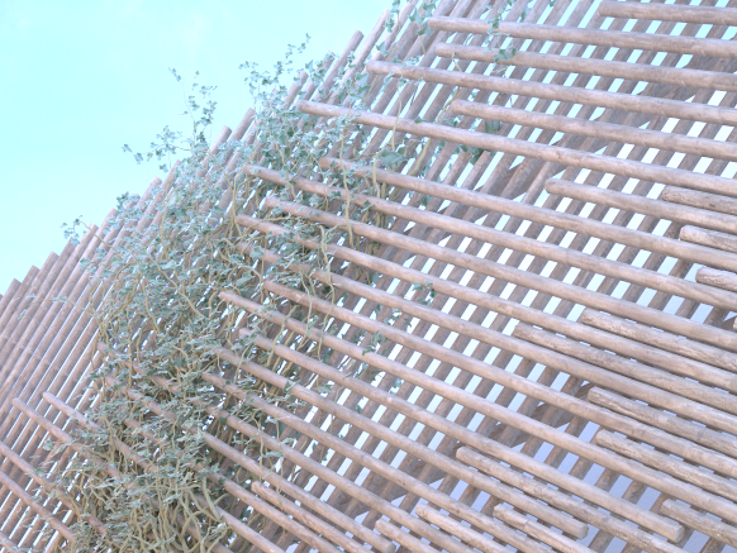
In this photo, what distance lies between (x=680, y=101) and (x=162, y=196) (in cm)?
205

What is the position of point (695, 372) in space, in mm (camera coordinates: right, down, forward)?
(662, 171, 2223)

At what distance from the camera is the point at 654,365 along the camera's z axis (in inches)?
91.3

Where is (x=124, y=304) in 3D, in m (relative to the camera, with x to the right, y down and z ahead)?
(-0.81, 0.09, 3.83)

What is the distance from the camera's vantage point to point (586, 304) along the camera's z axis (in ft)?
8.33

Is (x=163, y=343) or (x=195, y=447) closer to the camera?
(x=195, y=447)

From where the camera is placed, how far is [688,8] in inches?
114

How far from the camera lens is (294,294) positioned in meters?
3.23

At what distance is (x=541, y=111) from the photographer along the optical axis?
124 inches

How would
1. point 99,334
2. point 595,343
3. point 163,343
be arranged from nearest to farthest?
point 595,343 < point 163,343 < point 99,334

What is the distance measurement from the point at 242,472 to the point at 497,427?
81 centimetres

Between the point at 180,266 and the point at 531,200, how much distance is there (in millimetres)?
1320

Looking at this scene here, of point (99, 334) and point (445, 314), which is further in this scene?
point (99, 334)

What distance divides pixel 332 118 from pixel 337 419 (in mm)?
908

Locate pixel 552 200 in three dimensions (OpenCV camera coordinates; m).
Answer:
(0.46, -0.17, 2.90)

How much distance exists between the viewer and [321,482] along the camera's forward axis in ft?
9.20

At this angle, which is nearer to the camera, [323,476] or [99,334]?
[323,476]

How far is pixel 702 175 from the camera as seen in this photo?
8.36ft

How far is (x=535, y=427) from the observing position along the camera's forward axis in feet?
7.83

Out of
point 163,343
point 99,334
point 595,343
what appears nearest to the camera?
point 595,343

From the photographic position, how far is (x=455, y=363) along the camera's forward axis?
2.67m

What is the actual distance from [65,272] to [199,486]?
1650 millimetres

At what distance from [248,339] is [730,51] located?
4.54 feet
